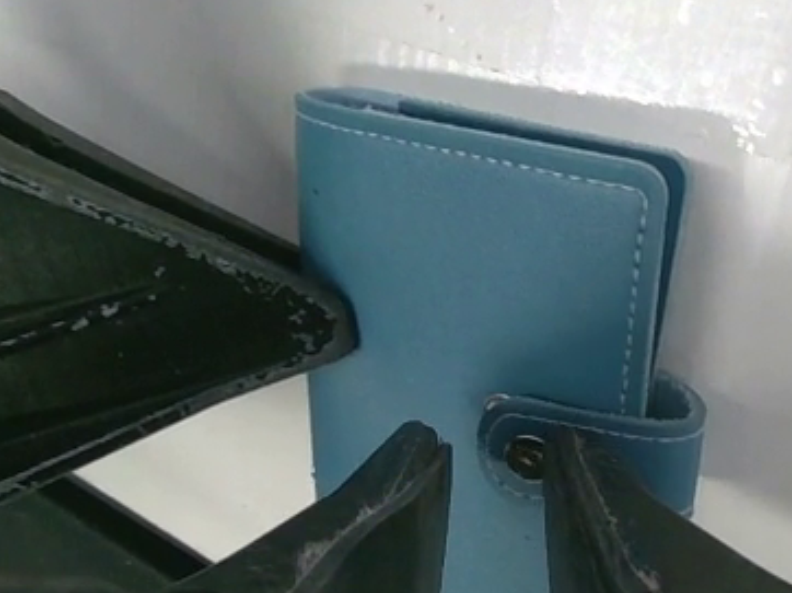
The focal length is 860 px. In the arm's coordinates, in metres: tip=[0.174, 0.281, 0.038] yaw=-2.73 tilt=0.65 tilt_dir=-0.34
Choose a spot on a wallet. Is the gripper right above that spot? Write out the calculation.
Wallet: at (499, 250)
Where the gripper would land: (516, 420)
Gap right in the picture ≈ -0.005 m
Gap up in the picture ≈ 0.032 m
Picture right, in the arm's axes = (cos(yaw), sin(yaw)) = (cos(-2.73), sin(-2.73)) = (-0.916, -0.400)
Picture up, in the arm's axes = (-sin(yaw), cos(yaw)) = (0.400, -0.916)
Move = gap right × picture right + gap up × picture up = -0.005 × (-0.916, -0.400) + 0.032 × (0.400, -0.916) = (0.017, -0.027) m
New position = tip + move = (0.174, 0.281) + (0.017, -0.027) = (0.191, 0.254) m
Length of the move = √(0.017² + (-0.027)²) = 0.032 m
Lined up (within 0.02 m)? 0.032 ≥ 0.02, so no
